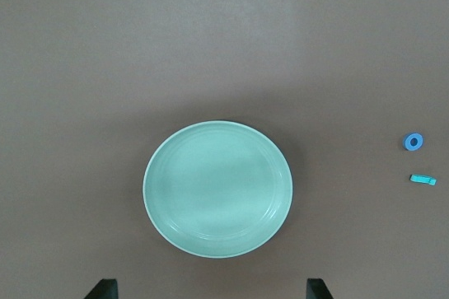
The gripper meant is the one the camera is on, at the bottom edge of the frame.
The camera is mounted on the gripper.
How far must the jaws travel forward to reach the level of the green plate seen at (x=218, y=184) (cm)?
Something like 27.9 cm.
